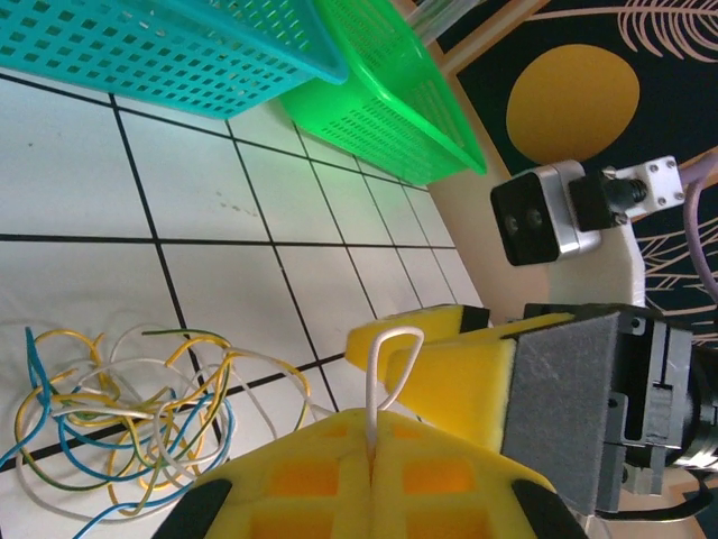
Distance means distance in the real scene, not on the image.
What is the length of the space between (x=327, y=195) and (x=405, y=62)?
0.355 meters

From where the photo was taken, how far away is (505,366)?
0.124 metres

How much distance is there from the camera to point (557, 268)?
0.207 metres

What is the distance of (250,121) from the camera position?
404 mm

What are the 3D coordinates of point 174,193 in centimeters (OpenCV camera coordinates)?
(-12.2, -5.2, 29.6)

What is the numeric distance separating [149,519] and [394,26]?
653mm

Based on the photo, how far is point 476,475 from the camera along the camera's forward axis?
0.066 meters

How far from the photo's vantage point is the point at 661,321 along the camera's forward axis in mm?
143

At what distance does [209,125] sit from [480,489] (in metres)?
0.355

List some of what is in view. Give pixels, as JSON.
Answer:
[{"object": "white wire", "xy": [398, 348]}]

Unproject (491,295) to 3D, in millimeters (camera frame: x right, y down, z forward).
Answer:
(218, 38, 714)

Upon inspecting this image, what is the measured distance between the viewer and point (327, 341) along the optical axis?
13.73 inches

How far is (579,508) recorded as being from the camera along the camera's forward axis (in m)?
0.126

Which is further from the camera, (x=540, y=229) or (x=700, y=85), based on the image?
(x=700, y=85)

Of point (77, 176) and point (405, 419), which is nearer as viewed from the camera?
point (405, 419)

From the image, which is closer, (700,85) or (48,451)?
(48,451)

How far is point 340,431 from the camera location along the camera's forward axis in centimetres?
8.1

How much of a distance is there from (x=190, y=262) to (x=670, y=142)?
0.628 m
